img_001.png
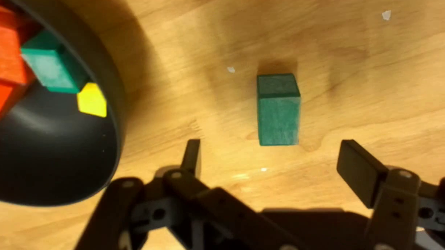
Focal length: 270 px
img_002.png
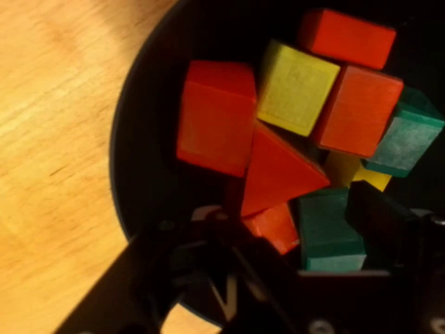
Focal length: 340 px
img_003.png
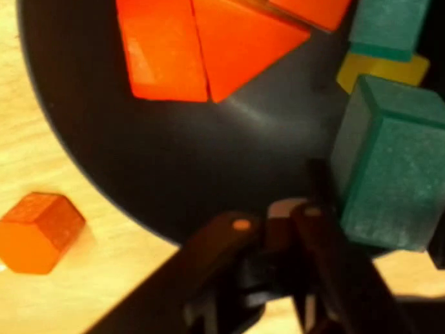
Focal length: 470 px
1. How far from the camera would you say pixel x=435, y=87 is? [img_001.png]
I'd estimate 19.8 centimeters.
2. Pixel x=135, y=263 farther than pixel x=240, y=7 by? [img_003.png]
By about 13.3 centimeters.
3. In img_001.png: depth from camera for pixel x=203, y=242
The depth is 9.9 centimeters.
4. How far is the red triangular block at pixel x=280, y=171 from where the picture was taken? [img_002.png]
I'd estimate 15.0 centimeters.
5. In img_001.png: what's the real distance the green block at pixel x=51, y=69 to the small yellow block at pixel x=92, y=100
My estimate is 3.4 centimeters.
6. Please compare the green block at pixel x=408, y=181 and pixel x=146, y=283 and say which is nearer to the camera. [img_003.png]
That's pixel x=146, y=283.
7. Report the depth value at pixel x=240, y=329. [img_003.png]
Close to 12.0 centimeters.
